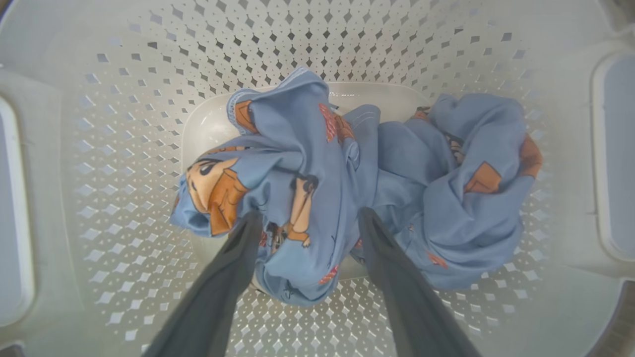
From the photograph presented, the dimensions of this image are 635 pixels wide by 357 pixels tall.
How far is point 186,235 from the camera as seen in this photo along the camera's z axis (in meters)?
0.20

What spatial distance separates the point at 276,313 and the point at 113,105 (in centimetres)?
18.0

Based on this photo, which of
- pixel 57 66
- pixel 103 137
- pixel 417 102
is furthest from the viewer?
pixel 417 102

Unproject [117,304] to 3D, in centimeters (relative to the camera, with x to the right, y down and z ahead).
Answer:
(-11.4, 7.6, 13.8)

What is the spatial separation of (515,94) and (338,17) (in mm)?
103

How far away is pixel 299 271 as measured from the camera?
0.353 ft

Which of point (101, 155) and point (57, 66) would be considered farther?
point (101, 155)

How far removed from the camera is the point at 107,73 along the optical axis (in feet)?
0.42

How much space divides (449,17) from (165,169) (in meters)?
0.21

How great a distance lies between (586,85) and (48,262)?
0.26m

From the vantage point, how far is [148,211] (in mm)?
168

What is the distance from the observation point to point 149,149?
0.17 m

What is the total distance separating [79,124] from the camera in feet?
0.42

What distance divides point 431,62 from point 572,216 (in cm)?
11.2

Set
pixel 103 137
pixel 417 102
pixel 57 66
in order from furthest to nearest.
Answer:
pixel 417 102 → pixel 103 137 → pixel 57 66

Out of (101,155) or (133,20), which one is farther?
(101,155)

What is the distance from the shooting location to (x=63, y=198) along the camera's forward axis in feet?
0.40

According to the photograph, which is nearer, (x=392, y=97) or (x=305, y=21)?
(x=305, y=21)

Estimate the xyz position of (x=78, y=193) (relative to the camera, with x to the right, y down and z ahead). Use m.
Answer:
(-0.127, 0.011, 0.128)

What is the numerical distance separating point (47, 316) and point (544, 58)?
0.26 metres

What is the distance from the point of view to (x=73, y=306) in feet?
0.39

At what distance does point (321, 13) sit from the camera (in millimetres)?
126

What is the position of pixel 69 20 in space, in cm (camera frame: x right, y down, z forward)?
(-10.4, -6.6, 9.8)
